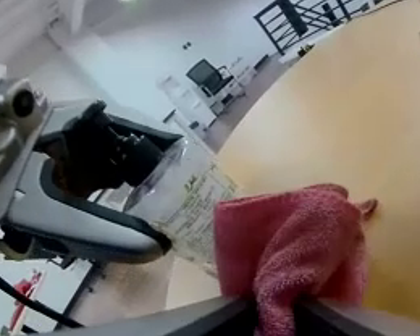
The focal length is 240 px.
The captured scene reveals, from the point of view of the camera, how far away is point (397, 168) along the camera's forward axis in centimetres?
14.8

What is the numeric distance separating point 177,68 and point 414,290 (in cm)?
457.9

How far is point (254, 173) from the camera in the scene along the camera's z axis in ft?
1.062

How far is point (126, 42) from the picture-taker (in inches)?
155.89

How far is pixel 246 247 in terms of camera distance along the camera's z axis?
0.111m

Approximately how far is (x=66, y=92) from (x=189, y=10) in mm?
2627

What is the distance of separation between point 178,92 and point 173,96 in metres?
0.097

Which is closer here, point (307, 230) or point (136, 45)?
point (307, 230)

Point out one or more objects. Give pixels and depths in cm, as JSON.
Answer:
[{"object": "soap dispenser", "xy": [178, 195], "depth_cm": 14.1}, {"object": "pink-red cloth", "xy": [275, 254], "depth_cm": 10.3}]

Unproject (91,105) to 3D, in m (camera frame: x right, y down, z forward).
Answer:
(-0.088, -0.045, 0.179)

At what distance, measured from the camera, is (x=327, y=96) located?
1.050 ft

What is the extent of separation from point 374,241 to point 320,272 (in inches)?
2.69

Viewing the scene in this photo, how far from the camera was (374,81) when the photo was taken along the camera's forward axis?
0.827 ft

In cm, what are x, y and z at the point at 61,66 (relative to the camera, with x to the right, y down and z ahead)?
(-230.0, -149.8, 352.4)

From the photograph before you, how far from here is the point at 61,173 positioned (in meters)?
0.175

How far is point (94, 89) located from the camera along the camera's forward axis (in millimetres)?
3705

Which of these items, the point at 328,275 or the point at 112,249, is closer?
the point at 328,275
